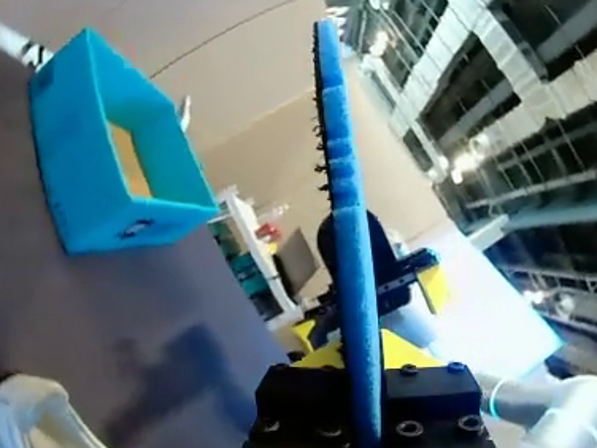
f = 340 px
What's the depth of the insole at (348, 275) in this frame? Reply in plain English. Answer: Somewhere near 0.07 m.
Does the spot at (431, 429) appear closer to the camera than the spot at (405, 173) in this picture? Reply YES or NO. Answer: YES
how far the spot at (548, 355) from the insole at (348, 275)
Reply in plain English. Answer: approx 1.95 m
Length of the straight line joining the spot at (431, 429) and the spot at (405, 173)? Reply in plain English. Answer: About 2.50 m.
